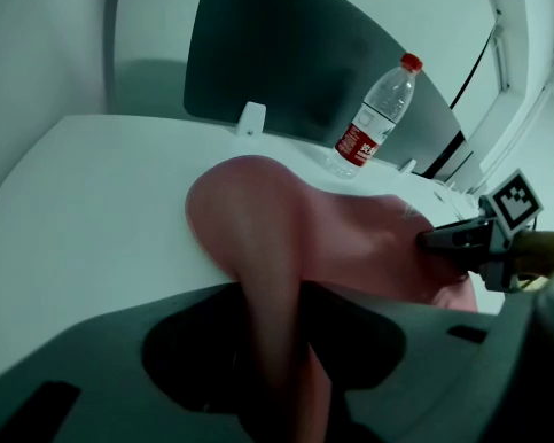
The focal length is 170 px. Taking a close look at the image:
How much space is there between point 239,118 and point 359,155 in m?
0.203

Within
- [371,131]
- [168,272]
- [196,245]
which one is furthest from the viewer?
[371,131]

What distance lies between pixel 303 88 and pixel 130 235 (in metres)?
0.298

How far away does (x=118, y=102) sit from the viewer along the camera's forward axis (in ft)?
0.820

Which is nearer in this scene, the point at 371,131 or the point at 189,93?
the point at 189,93

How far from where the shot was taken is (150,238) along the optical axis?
132mm

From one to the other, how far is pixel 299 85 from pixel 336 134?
0.459 ft

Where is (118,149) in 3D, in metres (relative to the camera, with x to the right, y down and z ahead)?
(-0.199, -0.083, 0.155)

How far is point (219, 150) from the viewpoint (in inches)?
8.71

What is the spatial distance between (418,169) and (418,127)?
0.222 m

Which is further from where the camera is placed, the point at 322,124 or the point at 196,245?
the point at 322,124

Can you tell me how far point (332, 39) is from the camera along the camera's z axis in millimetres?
159

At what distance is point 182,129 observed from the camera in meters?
0.216

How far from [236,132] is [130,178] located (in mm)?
174

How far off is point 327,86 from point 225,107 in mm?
170

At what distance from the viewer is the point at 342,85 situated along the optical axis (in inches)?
8.91

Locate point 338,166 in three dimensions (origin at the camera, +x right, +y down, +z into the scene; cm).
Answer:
(10.8, -9.2, 27.8)

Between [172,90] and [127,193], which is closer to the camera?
[127,193]

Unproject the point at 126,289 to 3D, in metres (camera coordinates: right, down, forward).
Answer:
(-0.115, 0.058, 0.106)

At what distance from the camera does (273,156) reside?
256 millimetres

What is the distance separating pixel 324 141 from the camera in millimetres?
329

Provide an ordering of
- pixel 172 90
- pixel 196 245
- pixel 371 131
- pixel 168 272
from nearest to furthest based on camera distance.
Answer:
pixel 168 272 → pixel 196 245 → pixel 371 131 → pixel 172 90

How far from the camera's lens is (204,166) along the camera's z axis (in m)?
0.196
